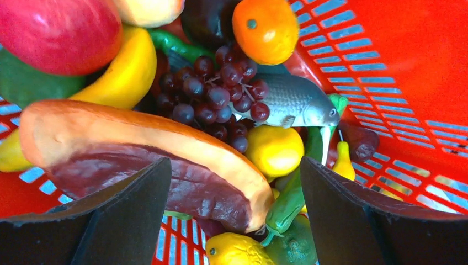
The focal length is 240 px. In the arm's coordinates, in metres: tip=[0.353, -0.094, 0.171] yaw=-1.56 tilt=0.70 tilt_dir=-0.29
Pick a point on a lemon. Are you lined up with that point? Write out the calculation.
Lemon: at (275, 150)
Where the gripper would land, going straight down: (217, 139)
Error right in the picture ≈ 0.073 m
Error up in the picture ≈ -0.027 m
Picture right, in the arm's axes = (cos(yaw), sin(yaw)) = (cos(-1.56), sin(-1.56)) = (0.011, -1.000)
Picture up, in the arm's axes = (-sin(yaw), cos(yaw)) = (1.000, 0.011)
Move = error right × picture right + error up × picture up = 0.073 × (0.011, -1.000) + (-0.027) × (1.000, 0.011) = (-0.026, -0.073) m
Goal = tip + move = (0.353, -0.094) + (-0.026, -0.073) = (0.327, -0.167) m
Distance to move = √((-0.026)² + (-0.073)²) = 0.077 m
Lined up (within 0.02 m)? 0.077 ≥ 0.02, so no
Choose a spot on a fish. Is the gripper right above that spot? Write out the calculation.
Fish: at (299, 104)
Where the gripper would land, going straight down: (217, 139)
Error right in the picture ≈ 0.101 m
Error up in the picture ≈ 0.024 m
Picture right, in the arm's axes = (cos(yaw), sin(yaw)) = (cos(-1.56), sin(-1.56)) = (0.011, -1.000)
Picture up, in the arm's axes = (-sin(yaw), cos(yaw)) = (1.000, 0.011)
Move = error right × picture right + error up × picture up = 0.101 × (0.011, -1.000) + 0.024 × (1.000, 0.011) = (0.025, -0.101) m
Goal = tip + move = (0.353, -0.094) + (0.025, -0.101) = (0.378, -0.195) m
Distance to move = √(0.025² + (-0.101)²) = 0.104 m
Lined up (within 0.02 m)? 0.104 ≥ 0.02, so no
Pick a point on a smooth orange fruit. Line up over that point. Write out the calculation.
Smooth orange fruit: at (265, 25)
Where the gripper would land, going straight down: (217, 139)
Error right in the picture ≈ 0.041 m
Error up in the picture ≈ 0.095 m
Picture right, in the arm's axes = (cos(yaw), sin(yaw)) = (cos(-1.56), sin(-1.56)) = (0.011, -1.000)
Picture up, in the arm's axes = (-sin(yaw), cos(yaw)) = (1.000, 0.011)
Move = error right × picture right + error up × picture up = 0.041 × (0.011, -1.000) + 0.095 × (1.000, 0.011) = (0.095, -0.040) m
Goal = tip + move = (0.353, -0.094) + (0.095, -0.040) = (0.448, -0.134) m
Distance to move = √(0.095² + (-0.040)²) = 0.103 m
Lined up already (within 0.02 m)? 0.103 ≥ 0.02, so no
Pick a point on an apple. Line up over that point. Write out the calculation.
Apple: at (60, 34)
Where the gripper would land, going straight down: (217, 139)
Error right in the picture ≈ -0.103 m
Error up in the picture ≈ 0.080 m
Picture right, in the arm's axes = (cos(yaw), sin(yaw)) = (cos(-1.56), sin(-1.56)) = (0.011, -1.000)
Picture up, in the arm's axes = (-sin(yaw), cos(yaw)) = (1.000, 0.011)
Move = error right × picture right + error up × picture up = -0.103 × (0.011, -1.000) + 0.080 × (1.000, 0.011) = (0.079, 0.104) m
Goal = tip + move = (0.353, -0.094) + (0.079, 0.104) = (0.432, 0.010) m
Distance to move = √(0.079² + 0.104²) = 0.131 m
Lined up already (within 0.02 m)? 0.131 ≥ 0.02, so no
